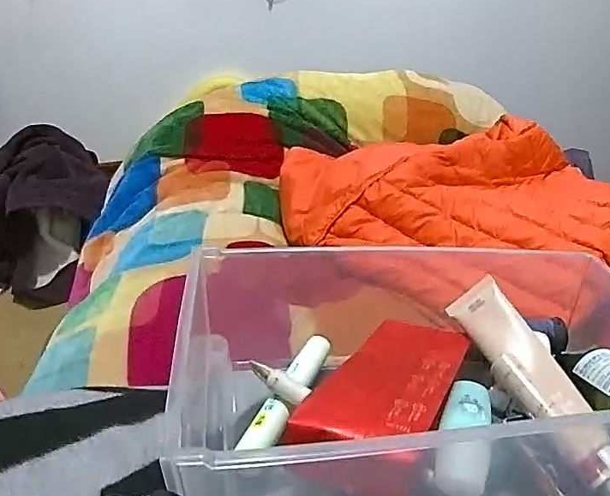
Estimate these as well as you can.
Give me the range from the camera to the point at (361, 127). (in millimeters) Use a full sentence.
Looking through the camera, the point at (361, 127) is about 902 mm away.
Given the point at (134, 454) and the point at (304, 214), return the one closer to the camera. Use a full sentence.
Of the point at (304, 214) and the point at (134, 454), the one nearer the lens is the point at (134, 454).
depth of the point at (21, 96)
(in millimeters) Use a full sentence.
From where the picture was taken, the point at (21, 96) is about 1568 mm away.
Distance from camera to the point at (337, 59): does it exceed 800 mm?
Yes.
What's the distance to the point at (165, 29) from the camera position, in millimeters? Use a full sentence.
Looking through the camera, the point at (165, 29) is about 1562 mm away.
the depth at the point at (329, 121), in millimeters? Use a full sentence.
The camera sees the point at (329, 121) at a depth of 893 mm.
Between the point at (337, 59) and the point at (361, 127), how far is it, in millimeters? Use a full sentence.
The real-world distance between the point at (361, 127) and the point at (337, 59) is approximately 877 mm.
